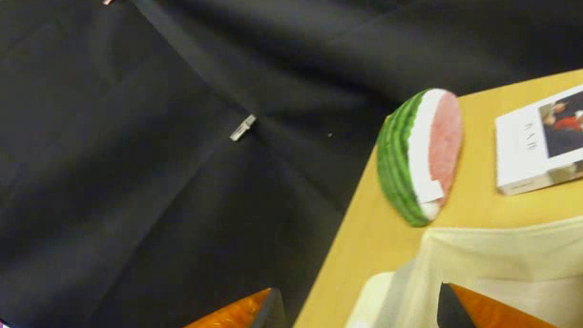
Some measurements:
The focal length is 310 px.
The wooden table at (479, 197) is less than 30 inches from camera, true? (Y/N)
Y.
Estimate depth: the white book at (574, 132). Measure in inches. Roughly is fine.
12 inches, roughly.
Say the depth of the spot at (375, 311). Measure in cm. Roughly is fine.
The camera is 44 centimeters from the spot at (375, 311).
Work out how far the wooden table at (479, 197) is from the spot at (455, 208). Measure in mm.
About 47 millimeters, straight-line.
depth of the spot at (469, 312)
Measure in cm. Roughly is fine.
Roughly 10 centimeters.
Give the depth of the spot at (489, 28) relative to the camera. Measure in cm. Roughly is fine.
Maybe 56 centimeters.
